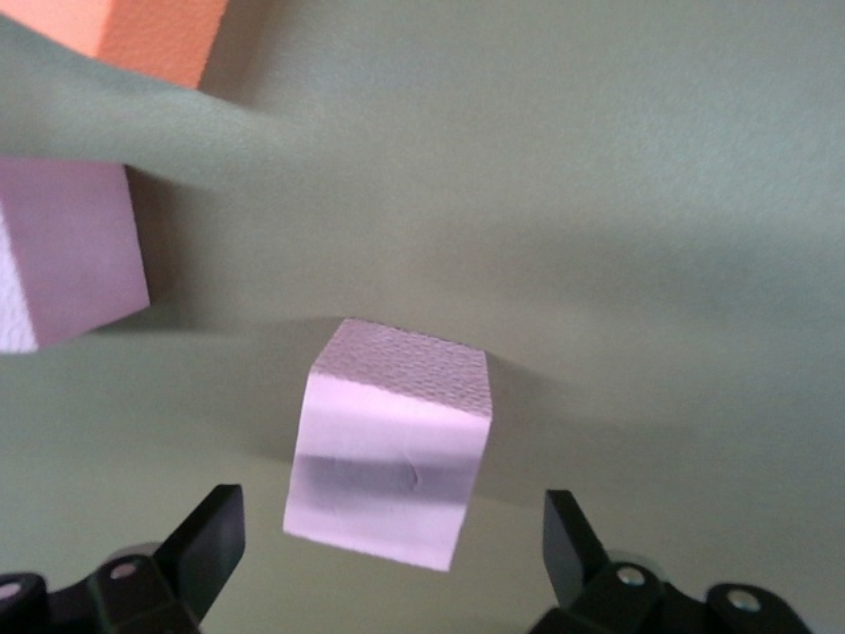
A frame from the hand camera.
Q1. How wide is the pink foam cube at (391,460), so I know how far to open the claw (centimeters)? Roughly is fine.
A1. 6

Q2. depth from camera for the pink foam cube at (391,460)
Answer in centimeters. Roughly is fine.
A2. 16

